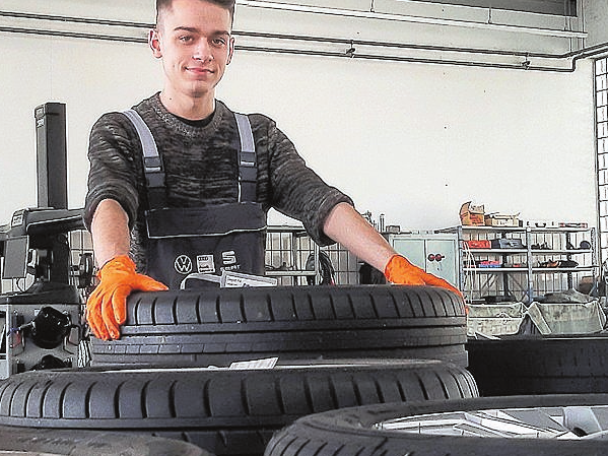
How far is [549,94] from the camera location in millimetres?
10951

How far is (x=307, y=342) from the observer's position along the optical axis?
4.83 feet

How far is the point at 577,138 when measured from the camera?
1102 cm

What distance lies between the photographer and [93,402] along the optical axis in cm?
113

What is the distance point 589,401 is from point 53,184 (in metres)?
3.71

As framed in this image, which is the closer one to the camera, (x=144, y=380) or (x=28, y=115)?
(x=144, y=380)

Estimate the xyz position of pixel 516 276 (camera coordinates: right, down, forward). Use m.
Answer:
(1.92, 0.44, 10.52)

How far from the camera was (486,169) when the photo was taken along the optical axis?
10.5m

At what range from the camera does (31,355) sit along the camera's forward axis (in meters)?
3.58

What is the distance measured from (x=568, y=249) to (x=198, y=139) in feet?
27.9

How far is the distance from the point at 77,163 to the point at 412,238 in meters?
2.80

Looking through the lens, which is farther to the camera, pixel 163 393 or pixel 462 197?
pixel 462 197

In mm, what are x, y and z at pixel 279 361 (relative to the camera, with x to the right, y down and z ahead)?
(-30, 164, 1431)

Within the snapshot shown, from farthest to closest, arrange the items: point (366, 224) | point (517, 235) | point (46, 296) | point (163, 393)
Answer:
point (517, 235), point (46, 296), point (366, 224), point (163, 393)

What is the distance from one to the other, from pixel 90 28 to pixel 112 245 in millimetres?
7128

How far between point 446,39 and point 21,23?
3.78 metres

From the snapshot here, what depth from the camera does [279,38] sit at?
9.47 meters

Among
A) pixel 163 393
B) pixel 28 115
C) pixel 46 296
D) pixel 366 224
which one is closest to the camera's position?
pixel 163 393

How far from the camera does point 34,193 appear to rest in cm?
865

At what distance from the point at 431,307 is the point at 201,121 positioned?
0.90m

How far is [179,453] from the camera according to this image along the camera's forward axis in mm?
688

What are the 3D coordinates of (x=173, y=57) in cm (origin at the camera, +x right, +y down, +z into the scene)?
(-27, -35, 236)

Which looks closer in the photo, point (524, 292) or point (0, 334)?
point (0, 334)
